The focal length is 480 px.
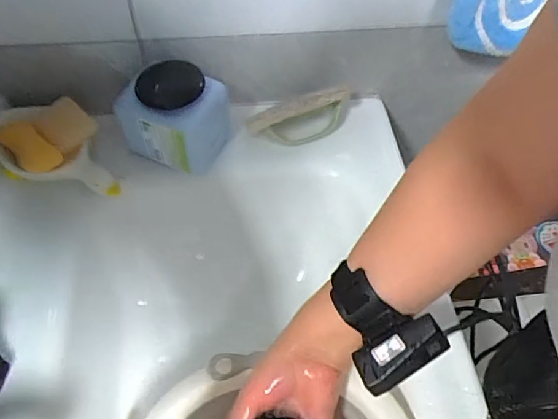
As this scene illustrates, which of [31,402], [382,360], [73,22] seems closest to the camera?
[382,360]

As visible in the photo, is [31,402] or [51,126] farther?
[51,126]

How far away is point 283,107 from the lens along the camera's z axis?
0.538 m

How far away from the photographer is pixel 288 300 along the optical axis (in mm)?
601

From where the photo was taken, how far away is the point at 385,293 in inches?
14.73

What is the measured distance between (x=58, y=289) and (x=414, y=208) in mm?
404

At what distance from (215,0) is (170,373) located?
0.429 metres

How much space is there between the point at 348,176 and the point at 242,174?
0.423 feet

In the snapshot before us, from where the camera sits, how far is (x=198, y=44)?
0.543 metres

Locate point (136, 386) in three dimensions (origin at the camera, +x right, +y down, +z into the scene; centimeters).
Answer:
(-16.9, 21.0, 56.7)

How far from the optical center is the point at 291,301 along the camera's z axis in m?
0.601

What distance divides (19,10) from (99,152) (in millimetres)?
160

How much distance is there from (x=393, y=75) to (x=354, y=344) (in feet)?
1.214

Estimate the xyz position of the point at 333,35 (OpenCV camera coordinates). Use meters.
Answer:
(0.063, -0.202, 0.554)

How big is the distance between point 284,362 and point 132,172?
288mm

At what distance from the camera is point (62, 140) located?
52.9 cm

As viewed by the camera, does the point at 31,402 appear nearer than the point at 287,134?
Yes

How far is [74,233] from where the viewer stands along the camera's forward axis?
0.538 metres

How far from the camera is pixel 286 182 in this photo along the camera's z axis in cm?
57.5

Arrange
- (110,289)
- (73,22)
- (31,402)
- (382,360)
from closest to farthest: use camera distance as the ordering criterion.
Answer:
(382,360) → (31,402) → (73,22) → (110,289)

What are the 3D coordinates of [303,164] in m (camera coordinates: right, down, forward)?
(0.030, -0.055, 0.578)

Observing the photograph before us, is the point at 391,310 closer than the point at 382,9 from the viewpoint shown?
Yes

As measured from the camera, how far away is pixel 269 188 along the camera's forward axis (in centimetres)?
57.4
